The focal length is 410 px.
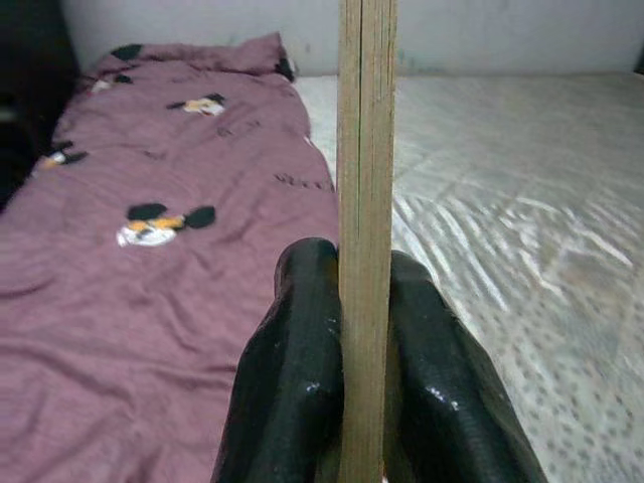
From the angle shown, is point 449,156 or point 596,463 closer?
point 596,463

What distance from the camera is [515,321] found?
460mm

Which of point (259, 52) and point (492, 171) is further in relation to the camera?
point (259, 52)

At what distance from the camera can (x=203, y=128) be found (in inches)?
32.48

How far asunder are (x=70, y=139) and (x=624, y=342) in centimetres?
93.3

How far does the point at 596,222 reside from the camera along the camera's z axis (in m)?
0.635

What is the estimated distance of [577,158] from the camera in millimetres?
833

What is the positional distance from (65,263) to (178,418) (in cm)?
30.1

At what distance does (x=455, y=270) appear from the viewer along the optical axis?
0.532 m

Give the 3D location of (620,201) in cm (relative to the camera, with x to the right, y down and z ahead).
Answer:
(50.5, -6.8, 69.2)

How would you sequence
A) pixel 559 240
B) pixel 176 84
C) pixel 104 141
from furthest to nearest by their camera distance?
pixel 176 84 > pixel 104 141 > pixel 559 240

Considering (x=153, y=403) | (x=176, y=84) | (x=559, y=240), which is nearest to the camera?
(x=153, y=403)

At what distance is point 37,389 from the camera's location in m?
0.353

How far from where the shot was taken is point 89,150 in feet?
2.432

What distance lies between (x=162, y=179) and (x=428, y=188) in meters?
0.446

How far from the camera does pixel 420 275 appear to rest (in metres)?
0.077

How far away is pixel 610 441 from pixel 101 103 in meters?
1.044

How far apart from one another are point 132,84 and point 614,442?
45.36 inches

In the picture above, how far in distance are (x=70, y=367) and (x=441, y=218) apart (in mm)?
509

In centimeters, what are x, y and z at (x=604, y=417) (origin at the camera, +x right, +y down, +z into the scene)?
(25.4, 15.9, 36.9)

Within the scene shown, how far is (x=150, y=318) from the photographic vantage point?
41.8cm

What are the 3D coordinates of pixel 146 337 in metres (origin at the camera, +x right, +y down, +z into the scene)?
(-0.174, 0.094, 0.400)

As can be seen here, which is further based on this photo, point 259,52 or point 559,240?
point 259,52
